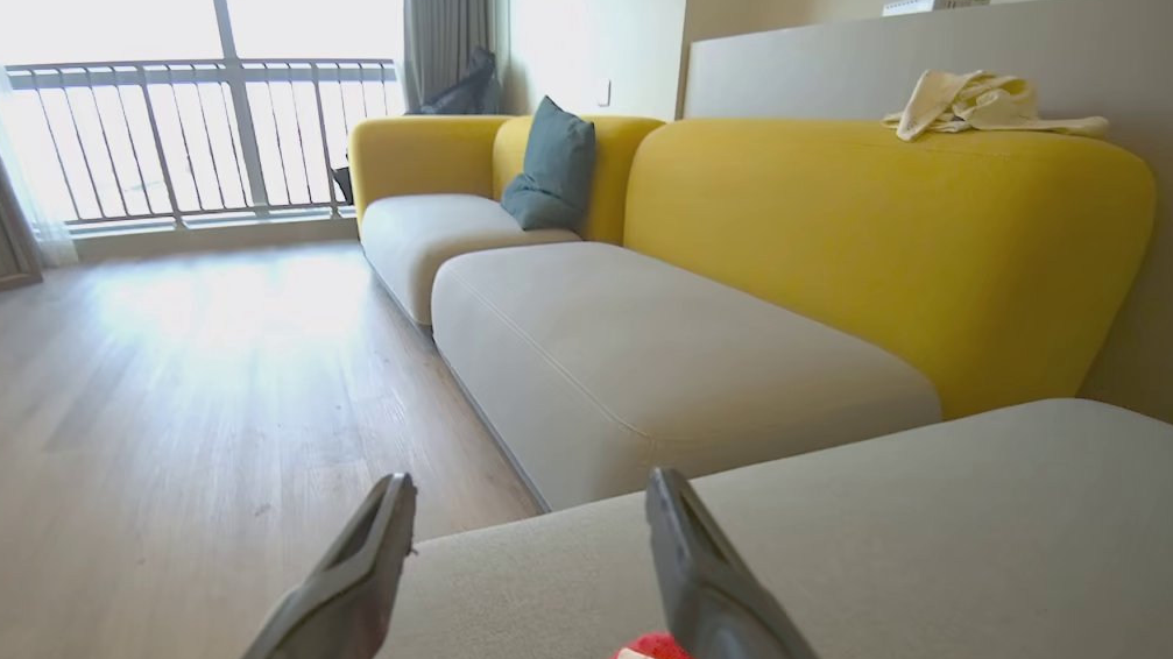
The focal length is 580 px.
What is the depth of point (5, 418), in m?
1.487
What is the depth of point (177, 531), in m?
1.082
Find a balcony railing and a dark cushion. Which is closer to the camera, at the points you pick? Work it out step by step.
Balcony railing: pixel (185, 142), depth: about 309.8 cm
Dark cushion: pixel (543, 198), depth: about 178.2 cm
Depths: 178.2 < 309.8
Closer to the camera: dark cushion
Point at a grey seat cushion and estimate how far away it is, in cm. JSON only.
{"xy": [1009, 555], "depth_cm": 46.1}
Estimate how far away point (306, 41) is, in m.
3.102
